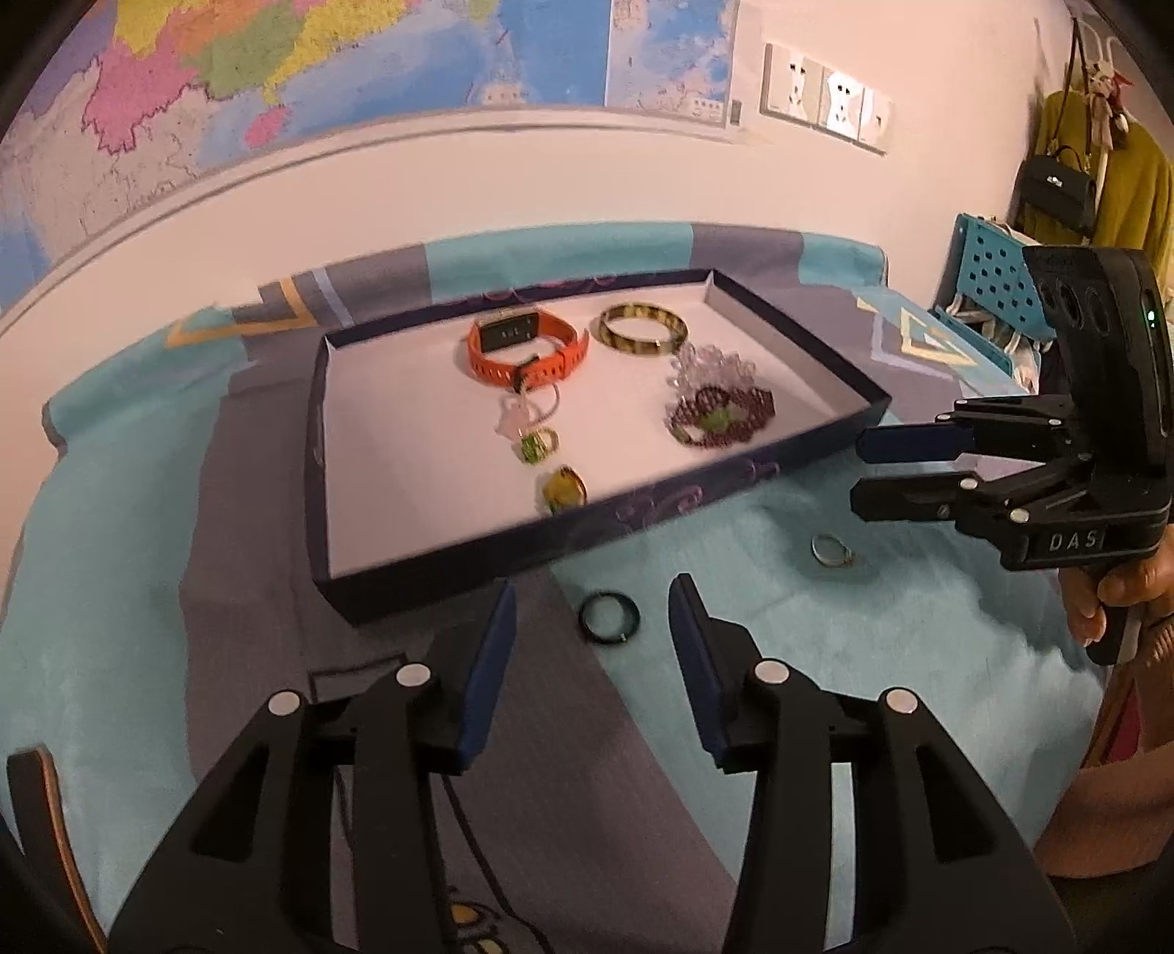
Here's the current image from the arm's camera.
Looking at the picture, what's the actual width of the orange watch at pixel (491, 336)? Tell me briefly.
Side to side, the width of the orange watch at pixel (491, 336) is about 0.070 m.
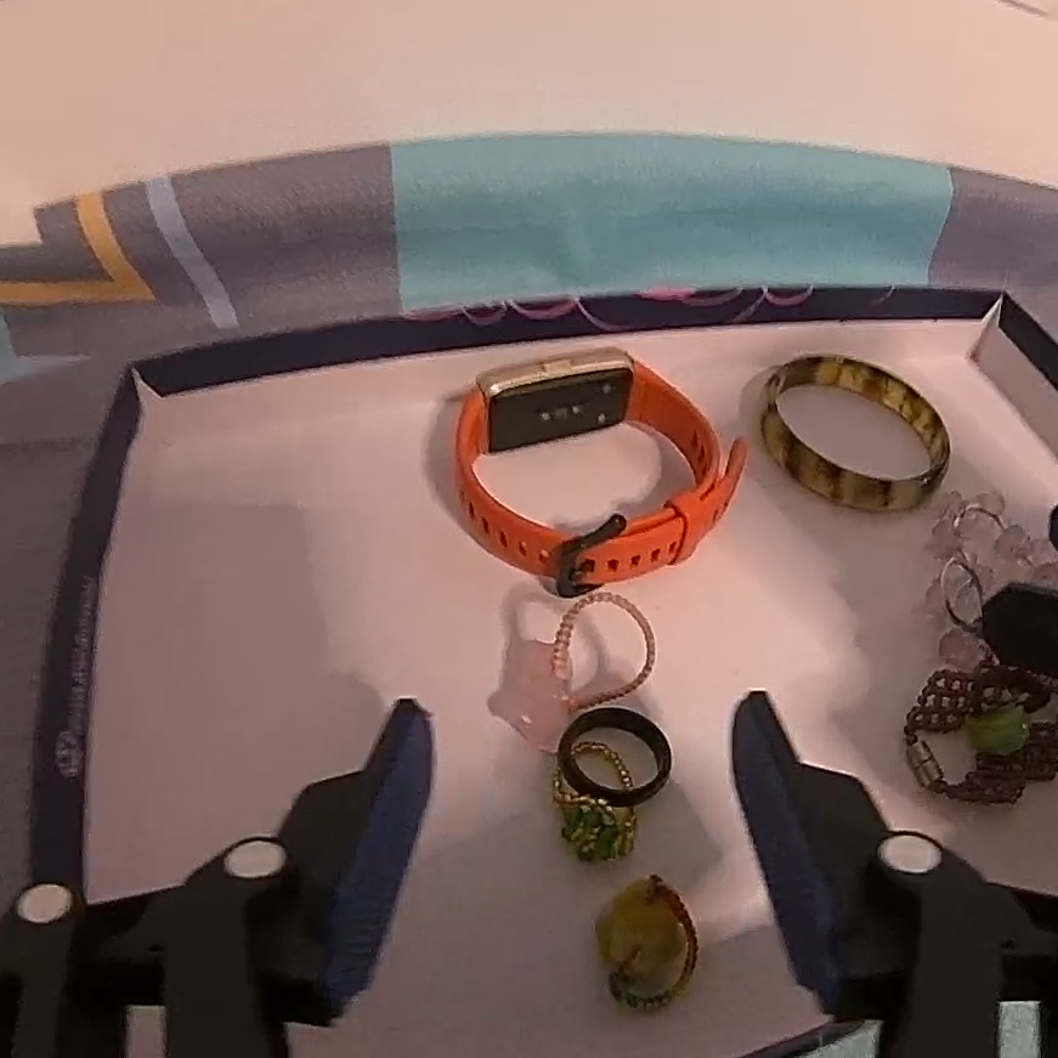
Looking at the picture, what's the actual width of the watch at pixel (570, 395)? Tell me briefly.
Side to side, the width of the watch at pixel (570, 395) is about 0.067 m.
